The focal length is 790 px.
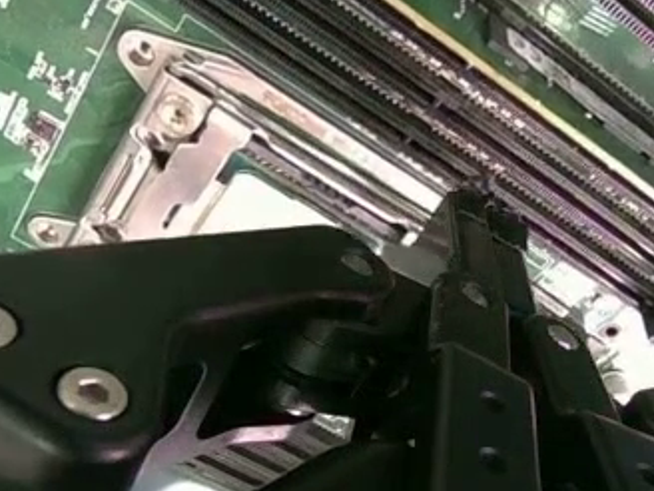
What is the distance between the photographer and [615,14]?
137 mm

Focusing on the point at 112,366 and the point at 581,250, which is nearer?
the point at 112,366

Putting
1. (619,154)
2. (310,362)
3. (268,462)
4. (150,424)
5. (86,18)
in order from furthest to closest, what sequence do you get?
(268,462), (86,18), (619,154), (310,362), (150,424)

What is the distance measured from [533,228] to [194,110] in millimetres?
77

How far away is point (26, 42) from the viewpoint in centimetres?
17.1

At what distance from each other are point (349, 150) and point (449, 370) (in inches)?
3.42

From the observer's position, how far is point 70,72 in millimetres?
173

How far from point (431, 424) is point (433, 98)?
8.9cm

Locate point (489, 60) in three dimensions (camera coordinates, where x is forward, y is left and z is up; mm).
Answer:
(125, -26, 29)

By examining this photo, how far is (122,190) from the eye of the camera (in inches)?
7.10

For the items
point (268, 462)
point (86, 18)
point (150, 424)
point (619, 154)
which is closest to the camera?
point (150, 424)

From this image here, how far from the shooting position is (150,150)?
0.573ft

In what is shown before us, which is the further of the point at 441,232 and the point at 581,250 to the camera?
the point at 581,250

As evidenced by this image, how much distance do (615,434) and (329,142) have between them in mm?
97

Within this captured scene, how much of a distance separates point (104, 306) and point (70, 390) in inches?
0.53

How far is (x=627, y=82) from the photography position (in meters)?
0.154

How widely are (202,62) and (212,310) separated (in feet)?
0.278

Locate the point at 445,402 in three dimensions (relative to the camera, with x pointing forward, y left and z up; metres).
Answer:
(0.086, -0.013, -0.017)

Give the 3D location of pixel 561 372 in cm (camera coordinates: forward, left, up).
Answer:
(11.1, -3.4, -1.8)

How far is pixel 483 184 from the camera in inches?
6.58

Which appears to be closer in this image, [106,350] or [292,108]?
[106,350]

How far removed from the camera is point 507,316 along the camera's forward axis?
123mm

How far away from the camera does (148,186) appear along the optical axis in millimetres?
179
